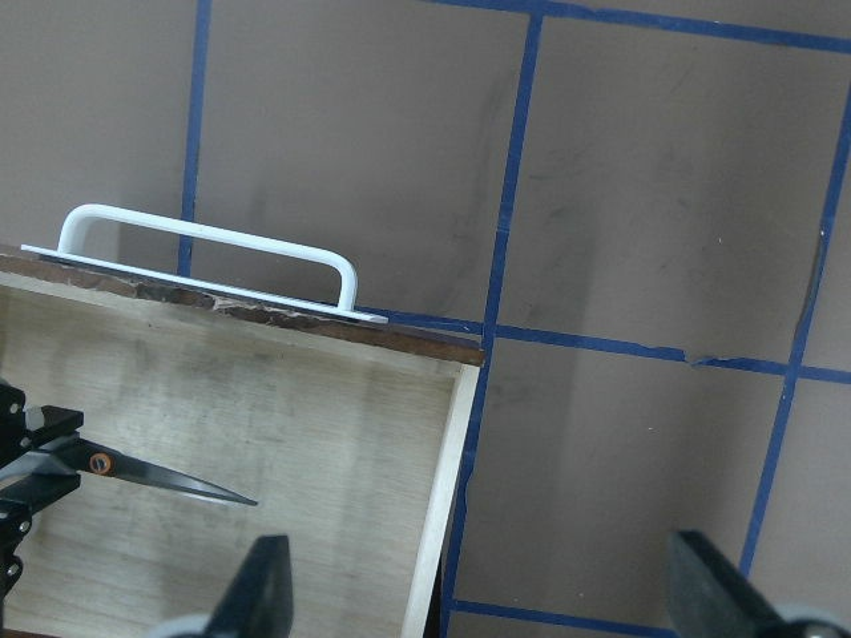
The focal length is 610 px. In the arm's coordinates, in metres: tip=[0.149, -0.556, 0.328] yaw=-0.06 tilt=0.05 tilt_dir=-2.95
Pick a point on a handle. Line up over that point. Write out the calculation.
Handle: pixel (84, 215)
Where the gripper would land: (467, 394)
Offset right in the image ≈ -0.211 m
Offset up in the image ≈ 0.100 m
Image right, in the arm's axes = (cos(yaw), sin(yaw)) = (cos(-0.06), sin(-0.06)) = (0.998, -0.060)
Image up, in the arm's axes = (-sin(yaw), cos(yaw)) = (0.060, 0.998)
Move = offset right * image right + offset up * image up = -0.211 * (0.998, -0.060) + 0.100 * (0.060, 0.998) = (-0.205, 0.112) m
Target = tip + move = (0.149, -0.556) + (-0.205, 0.112) = (-0.056, -0.444) m
Distance to move = sqrt((-0.205)^2 + 0.112^2) = 0.234 m
Lined up before the move (within 0.02 m)? 0.234 >= 0.02, so no
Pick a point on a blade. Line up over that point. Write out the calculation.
Blade: pixel (81, 455)
Where the gripper would land: (467, 394)
Offset right in the image ≈ -0.194 m
Offset up in the image ≈ -0.023 m
Image right, in the arm's axes = (cos(yaw), sin(yaw)) = (cos(-0.06), sin(-0.06)) = (0.998, -0.060)
Image up, in the arm's axes = (-sin(yaw), cos(yaw)) = (0.060, 0.998)
Move = offset right * image right + offset up * image up = -0.194 * (0.998, -0.060) + (-0.023) * (0.060, 0.998) = (-0.195, -0.011) m
Target = tip + move = (0.149, -0.556) + (-0.195, -0.011) = (-0.046, -0.567) m
Distance to move = sqrt((-0.195)^2 + (-0.011)^2) = 0.195 m
Lined up before the move (within 0.02 m)? 0.195 >= 0.02, so no
